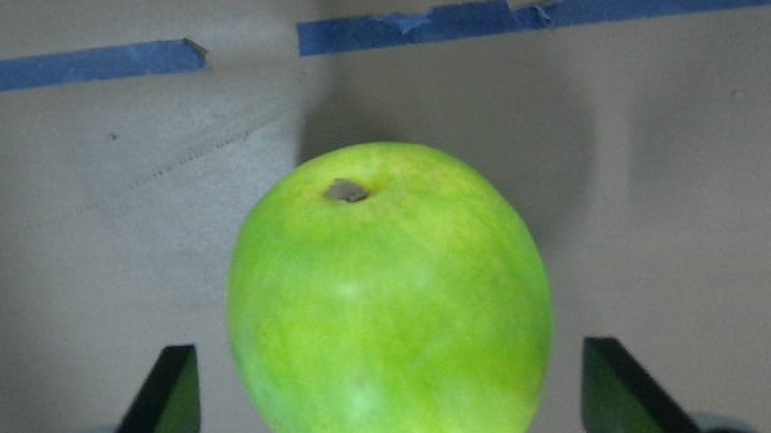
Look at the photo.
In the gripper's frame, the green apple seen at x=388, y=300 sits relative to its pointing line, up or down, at 2.3 cm up.
